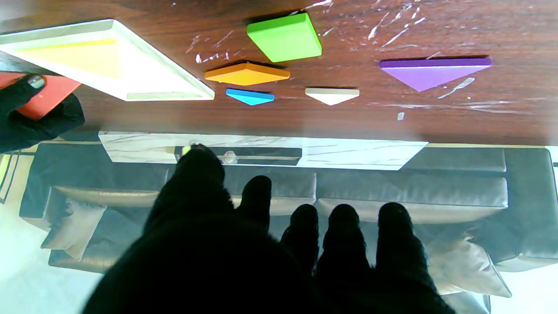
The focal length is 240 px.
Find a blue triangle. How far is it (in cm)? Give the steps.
Pixel: (253, 98)
Edges: (227, 95), (271, 100)
Apparent span = √((271 - 227)² + (100 - 95)²) = 44 px
Actual span ≈ 6.1 cm
Depth = focal length × actual span / apparent span = 240 × 6.1 / 44 = 33.3 cm
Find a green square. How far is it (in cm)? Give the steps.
Pixel: (284, 36)
Edges: (256, 44), (315, 33)
Apparent span = √((315 - 256)² + (44 - 33)²) = 60 px
Actual span ≈ 4.9 cm
Depth = focal length × actual span / apparent span = 240 × 4.9 / 60 = 19.6 cm
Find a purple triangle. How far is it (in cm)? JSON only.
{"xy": [423, 73], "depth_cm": 23.6}
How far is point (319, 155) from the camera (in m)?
0.63
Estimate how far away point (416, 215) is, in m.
0.58
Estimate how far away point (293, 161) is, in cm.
64.4
